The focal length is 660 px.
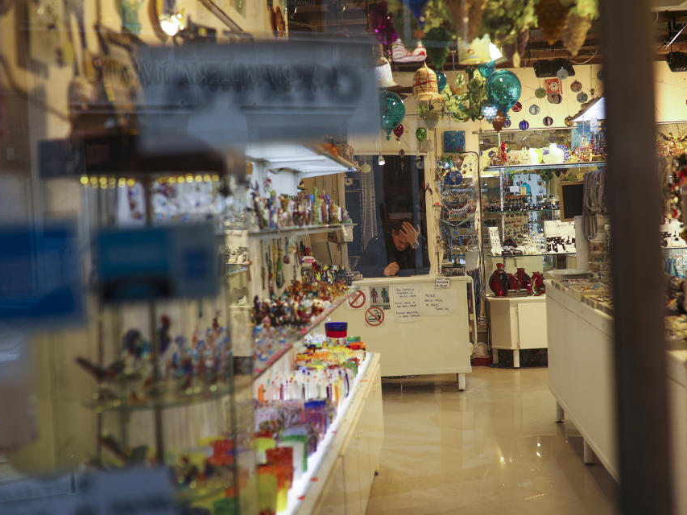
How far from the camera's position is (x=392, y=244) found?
22.4ft

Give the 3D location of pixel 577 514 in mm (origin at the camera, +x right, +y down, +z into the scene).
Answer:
(1257, 1385, 3543)

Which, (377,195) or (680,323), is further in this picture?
(377,195)

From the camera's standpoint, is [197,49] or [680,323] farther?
[680,323]

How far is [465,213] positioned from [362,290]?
73.9 inches

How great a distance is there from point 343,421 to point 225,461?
5.62ft

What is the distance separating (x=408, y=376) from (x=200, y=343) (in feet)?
17.7

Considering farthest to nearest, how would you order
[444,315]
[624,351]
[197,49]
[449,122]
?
1. [449,122]
2. [444,315]
3. [197,49]
4. [624,351]

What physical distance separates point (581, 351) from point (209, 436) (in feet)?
10.7

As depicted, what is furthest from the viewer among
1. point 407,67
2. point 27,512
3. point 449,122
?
point 449,122

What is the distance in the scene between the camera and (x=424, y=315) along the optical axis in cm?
637

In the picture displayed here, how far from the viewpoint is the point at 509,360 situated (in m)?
7.28

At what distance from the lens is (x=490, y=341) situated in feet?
23.9

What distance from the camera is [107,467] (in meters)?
1.33

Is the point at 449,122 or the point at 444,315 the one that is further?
the point at 449,122

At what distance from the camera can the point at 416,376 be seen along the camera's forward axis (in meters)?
6.68

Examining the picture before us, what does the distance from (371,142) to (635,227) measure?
60.6 inches

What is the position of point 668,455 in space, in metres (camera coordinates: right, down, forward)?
(0.48, 0.29, 0.98)

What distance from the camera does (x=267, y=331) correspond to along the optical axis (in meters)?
2.37

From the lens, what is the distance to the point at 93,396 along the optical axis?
4.45 feet

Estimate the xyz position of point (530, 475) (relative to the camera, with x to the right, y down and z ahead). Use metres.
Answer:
(1.18, 1.37, 4.15)

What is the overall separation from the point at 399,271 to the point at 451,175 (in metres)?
1.61

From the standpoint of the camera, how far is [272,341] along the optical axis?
7.47 feet
